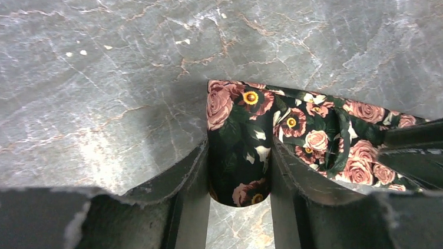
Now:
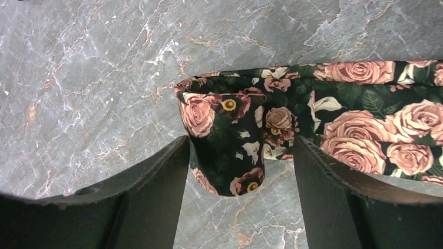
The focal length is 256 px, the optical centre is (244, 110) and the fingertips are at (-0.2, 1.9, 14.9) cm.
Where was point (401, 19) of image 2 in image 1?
[393, 69]
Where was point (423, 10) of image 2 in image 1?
[402, 68]
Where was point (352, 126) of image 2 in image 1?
[363, 151]
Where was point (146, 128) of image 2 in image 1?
[151, 108]
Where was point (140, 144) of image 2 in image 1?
[134, 131]
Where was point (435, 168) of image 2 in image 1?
[395, 180]
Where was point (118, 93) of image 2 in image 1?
[101, 47]
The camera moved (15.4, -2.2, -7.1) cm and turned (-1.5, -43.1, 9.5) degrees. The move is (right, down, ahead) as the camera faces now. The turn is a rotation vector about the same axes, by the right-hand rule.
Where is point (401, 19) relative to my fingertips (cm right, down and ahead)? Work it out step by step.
Match in image 1: (393, 69)
Lens distortion: small
Without the rotation = (393, 69) rotated by (1.5, 43.1, -9.5) degrees = (1052, -134)
Parallax in x = 1052 − 401 = 651 px
Pixels from centre = 1052 − 244 = 808 px
Depth = (focal length × move right − pixels from centre × move ahead) ÷ parallax = (256 × 15.4 − 808 × (-7.1)) ÷ 651 = (3942.4 − (-5736.8)) ÷ 651 = 9679.2 ÷ 651 = 14.9 cm
Right of the camera ≈ 9.3 cm
Down from the camera ≈ -5.4 cm
Offset = (right, down, depth) − fingertips = (9.3, -5.4, 14.9) − (-0.2, 1.9, 14.9) = (9.5, -7.3, 0.0) cm
Would closing now pinch that exact spot? no
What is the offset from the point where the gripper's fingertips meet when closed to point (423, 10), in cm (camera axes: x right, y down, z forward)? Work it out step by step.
Match in image 1: (402, 68)
Lens distortion: small
Without the rotation = (402, 68) rotated by (1.5, 43.1, -9.5) degrees = (1133, -159)
Parallax in x = 1133 − 423 = 710 px
Pixels from centre = 1133 − 244 = 889 px
Depth = (focal length × move right − pixels from centre × move ahead) ÷ parallax = (256 × 15.4 − 889 × (-7.1)) ÷ 710 = (3942.4 − (-6311.9)) ÷ 710 = 10254.3 ÷ 710 = 14.4 cm
Right of the camera ≈ 10.3 cm
Down from the camera ≈ -5.7 cm
Offset = (right, down, depth) − fingertips = (10.3, -5.7, 14.4) − (-0.2, 1.9, 14.9) = (10.5, -7.6, -0.5) cm
Would closing now pinch that exact spot? no
